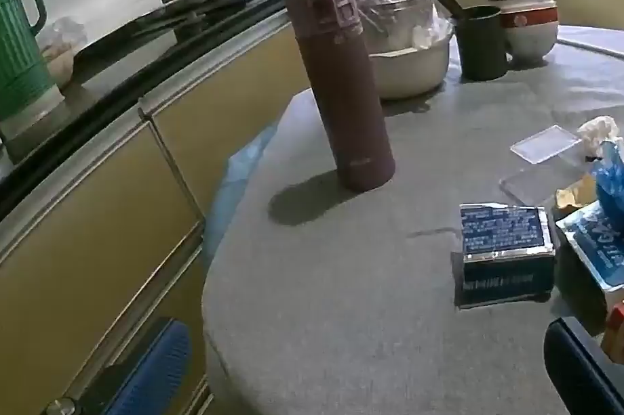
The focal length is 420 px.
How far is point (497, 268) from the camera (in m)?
0.284
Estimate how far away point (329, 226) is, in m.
0.411
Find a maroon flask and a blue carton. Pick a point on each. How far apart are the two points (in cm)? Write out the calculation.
Maroon flask: pixel (322, 6), depth: about 32.6 cm
Blue carton: pixel (507, 242), depth: about 28.8 cm
Gap across the image: about 23.9 cm
Depth gap = 32.6 - 28.8 = 3.8 cm
Distance = sqrt(gap across the image^2 + depth gap^2) = sqrt(23.9^2 + 3.8^2) = 24.2 cm
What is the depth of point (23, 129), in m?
0.477
